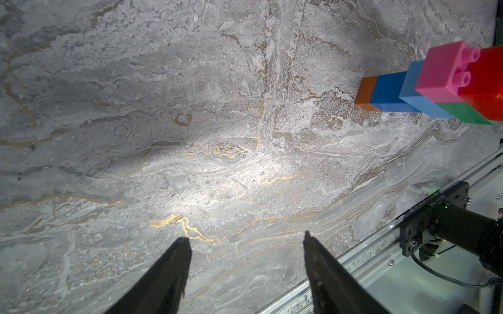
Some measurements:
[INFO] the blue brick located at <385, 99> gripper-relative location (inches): right by 5.8, up by 1.9, forward by 5.0
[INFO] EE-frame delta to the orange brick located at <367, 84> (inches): right by 5.6, up by 2.3, forward by 6.1
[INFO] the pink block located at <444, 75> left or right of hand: right
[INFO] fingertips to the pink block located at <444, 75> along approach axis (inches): 2.8
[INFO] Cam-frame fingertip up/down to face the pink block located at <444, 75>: up
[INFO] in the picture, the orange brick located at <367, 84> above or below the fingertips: above
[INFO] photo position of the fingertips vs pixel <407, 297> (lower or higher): higher
